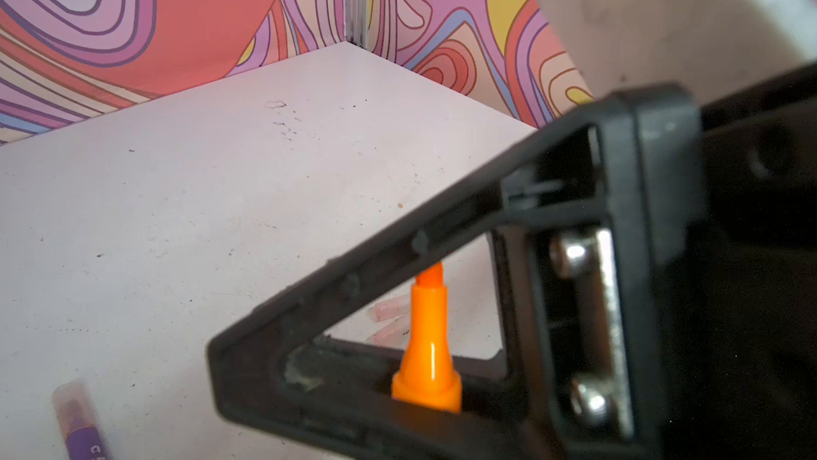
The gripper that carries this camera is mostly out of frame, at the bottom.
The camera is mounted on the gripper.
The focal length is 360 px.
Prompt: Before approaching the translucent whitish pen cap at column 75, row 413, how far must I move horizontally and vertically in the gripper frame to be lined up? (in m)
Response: 0.233 left, 0.113 down

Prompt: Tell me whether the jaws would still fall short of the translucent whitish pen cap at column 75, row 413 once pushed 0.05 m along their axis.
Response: yes

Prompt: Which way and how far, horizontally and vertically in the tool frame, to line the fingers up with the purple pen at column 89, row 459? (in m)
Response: 0.209 left, 0.123 down

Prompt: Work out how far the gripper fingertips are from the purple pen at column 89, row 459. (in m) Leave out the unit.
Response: 0.255

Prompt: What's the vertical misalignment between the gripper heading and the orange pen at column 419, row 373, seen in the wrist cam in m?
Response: 0.032 up

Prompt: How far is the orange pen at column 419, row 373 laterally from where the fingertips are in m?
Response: 0.003 left

